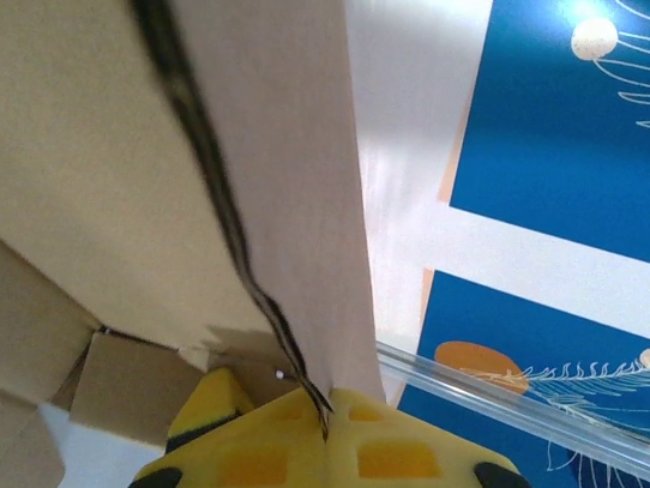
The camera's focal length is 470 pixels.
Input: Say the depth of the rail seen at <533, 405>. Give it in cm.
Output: 80.7cm
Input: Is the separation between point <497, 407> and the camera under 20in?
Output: No
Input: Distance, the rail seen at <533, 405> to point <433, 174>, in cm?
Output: 48.8cm
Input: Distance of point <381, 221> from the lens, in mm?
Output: 658mm
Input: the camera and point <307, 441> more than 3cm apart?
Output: Yes
